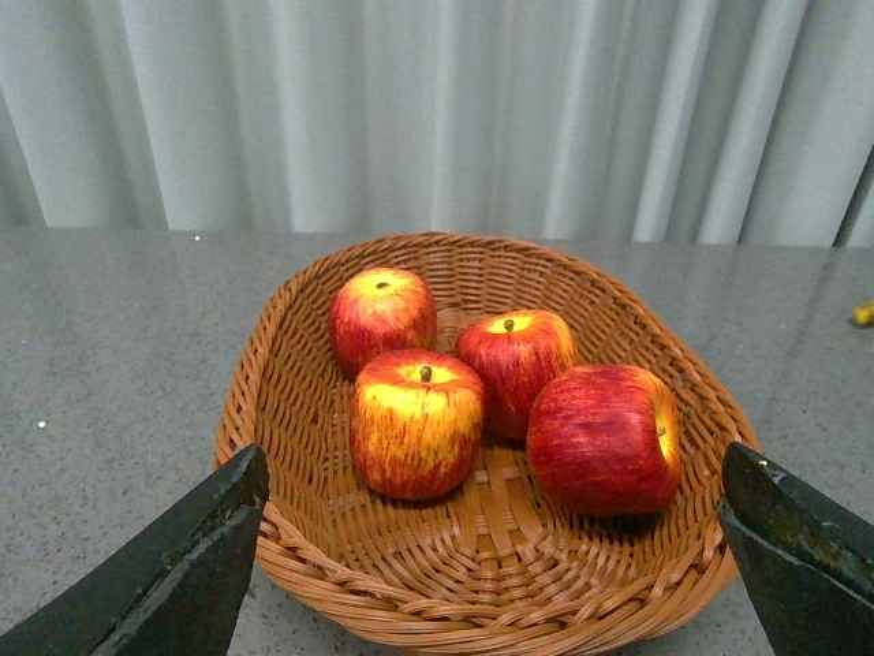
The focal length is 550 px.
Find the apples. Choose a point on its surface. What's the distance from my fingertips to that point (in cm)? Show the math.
Where the fingertips would meet: pixel (484, 451), depth ≈ 10.2 cm
Apples: pixel (417, 424), depth ≈ 24.4 cm
Ahead = object depth − fingertip depth = 24.4 − 10.2 = 14.2 cm
Right of the fingertips ≈ -1.8 cm
Down from the fingertips ≈ 1.8 cm
Total distance = √(ahead² + right² + down²) = √(14.2² + (-1.8)² + 1.8²) = 14.4 cm
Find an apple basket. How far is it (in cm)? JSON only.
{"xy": [478, 246], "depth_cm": 44.7}
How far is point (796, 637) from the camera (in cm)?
8.1
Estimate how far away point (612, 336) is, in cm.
35.8
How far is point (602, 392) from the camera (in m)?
0.23
